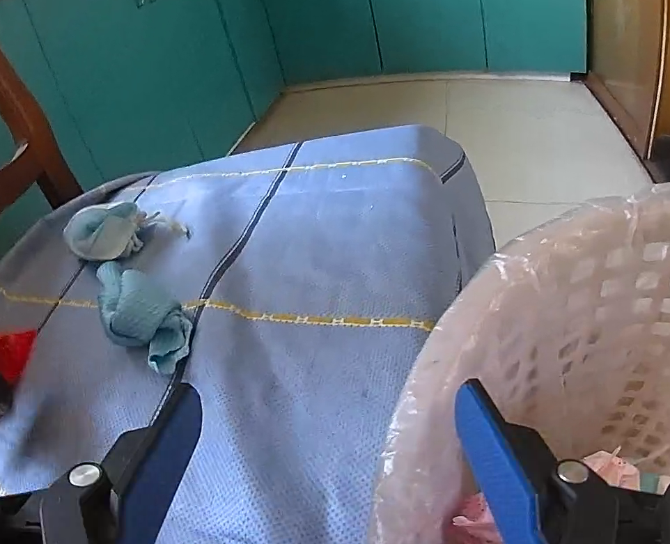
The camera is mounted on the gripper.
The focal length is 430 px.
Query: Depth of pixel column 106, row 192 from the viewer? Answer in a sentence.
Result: The depth of pixel column 106, row 192 is 41.6 centimeters.
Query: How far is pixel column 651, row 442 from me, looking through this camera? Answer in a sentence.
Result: The distance between the lens and pixel column 651, row 442 is 21.9 centimeters.
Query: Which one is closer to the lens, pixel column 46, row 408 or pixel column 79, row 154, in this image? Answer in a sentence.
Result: Of pixel column 79, row 154 and pixel column 46, row 408, the one nearer the lens is pixel column 46, row 408.
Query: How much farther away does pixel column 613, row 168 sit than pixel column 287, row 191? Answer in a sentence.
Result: In this image, pixel column 613, row 168 is behind pixel column 287, row 191 by roughly 67.2 centimeters.
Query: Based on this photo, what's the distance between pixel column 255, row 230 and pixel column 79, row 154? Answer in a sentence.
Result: The straight-line distance between pixel column 255, row 230 and pixel column 79, row 154 is 68.3 centimeters.
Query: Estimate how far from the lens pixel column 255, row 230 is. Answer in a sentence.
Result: The distance from the camera to pixel column 255, row 230 is 30.0 centimeters.
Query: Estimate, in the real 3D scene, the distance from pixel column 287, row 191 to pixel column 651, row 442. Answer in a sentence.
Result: distance from pixel column 287, row 191 to pixel column 651, row 442 is roughly 33.2 centimeters
